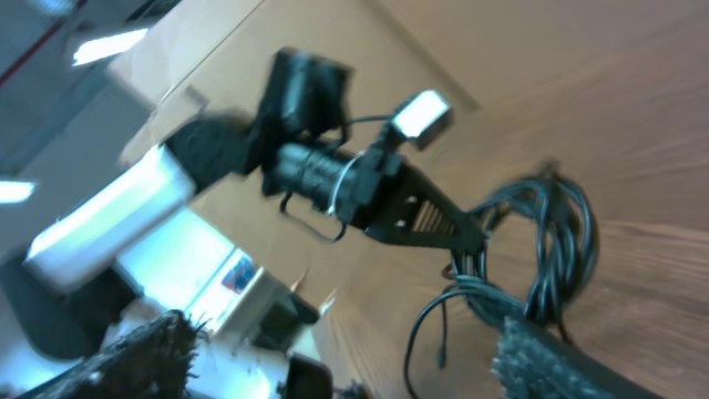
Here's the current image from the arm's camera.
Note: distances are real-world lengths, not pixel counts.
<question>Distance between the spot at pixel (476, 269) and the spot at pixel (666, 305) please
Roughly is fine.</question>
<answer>approx. 7 inches</answer>
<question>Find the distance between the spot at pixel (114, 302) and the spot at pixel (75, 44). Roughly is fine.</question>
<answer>approx. 135 inches</answer>
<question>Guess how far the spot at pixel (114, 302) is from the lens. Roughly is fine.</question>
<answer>approx. 15 inches</answer>
